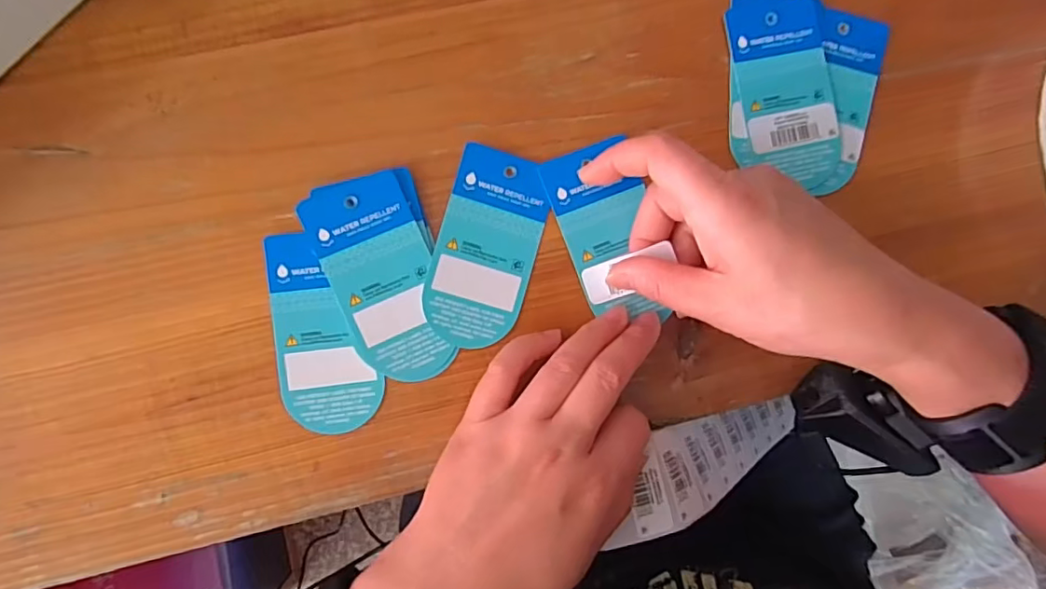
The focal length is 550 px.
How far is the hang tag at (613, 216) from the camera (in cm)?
26.8
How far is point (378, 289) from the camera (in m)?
0.25
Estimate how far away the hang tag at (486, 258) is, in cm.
26.3
